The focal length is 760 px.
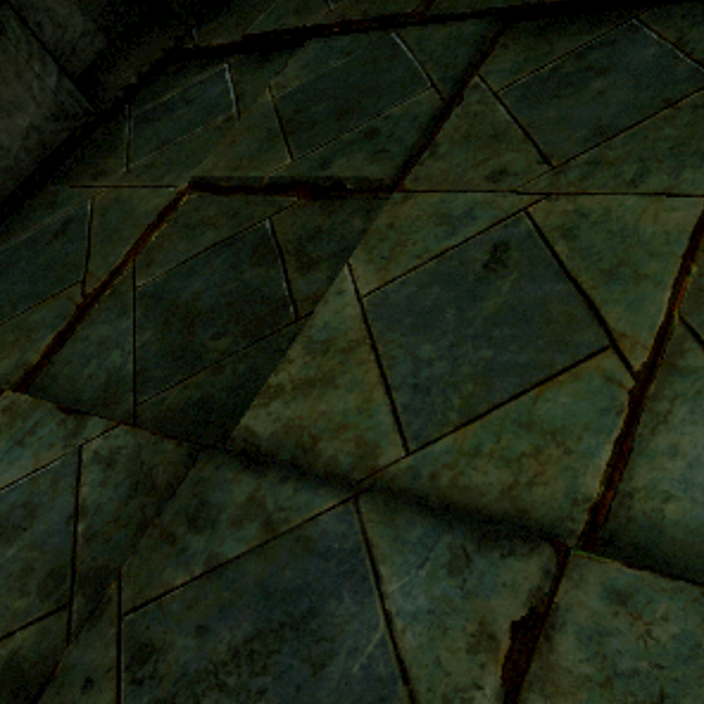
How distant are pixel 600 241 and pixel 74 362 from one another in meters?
1.40

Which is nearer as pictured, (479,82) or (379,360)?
(379,360)

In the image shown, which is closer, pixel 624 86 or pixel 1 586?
pixel 1 586

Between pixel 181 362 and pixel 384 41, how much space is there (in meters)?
1.27

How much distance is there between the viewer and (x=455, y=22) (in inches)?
92.0

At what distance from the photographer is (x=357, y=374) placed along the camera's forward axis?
1548 mm

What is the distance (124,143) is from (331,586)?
85.1 inches

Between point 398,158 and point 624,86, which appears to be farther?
point 398,158

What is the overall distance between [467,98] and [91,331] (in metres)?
1.21

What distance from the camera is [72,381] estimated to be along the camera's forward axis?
2.08 m

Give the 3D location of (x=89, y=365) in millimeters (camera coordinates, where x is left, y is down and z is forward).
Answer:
(657, 33, 2097)

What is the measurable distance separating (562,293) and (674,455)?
1.34ft

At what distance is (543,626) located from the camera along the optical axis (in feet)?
3.44

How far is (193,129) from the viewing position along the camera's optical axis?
8.97 ft

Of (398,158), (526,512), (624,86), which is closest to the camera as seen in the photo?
(526,512)

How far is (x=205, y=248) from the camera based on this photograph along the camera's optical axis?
7.27ft

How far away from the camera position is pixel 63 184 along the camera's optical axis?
9.56 ft

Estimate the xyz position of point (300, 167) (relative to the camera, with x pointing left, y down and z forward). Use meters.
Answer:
(0.13, -0.52, 2.18)

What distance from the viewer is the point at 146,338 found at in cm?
206

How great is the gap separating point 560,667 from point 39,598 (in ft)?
3.42

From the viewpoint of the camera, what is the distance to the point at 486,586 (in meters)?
1.10

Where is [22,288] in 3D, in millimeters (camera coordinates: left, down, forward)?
(957, -189, 2461)

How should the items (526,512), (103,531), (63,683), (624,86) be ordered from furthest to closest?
(624,86), (103,531), (63,683), (526,512)
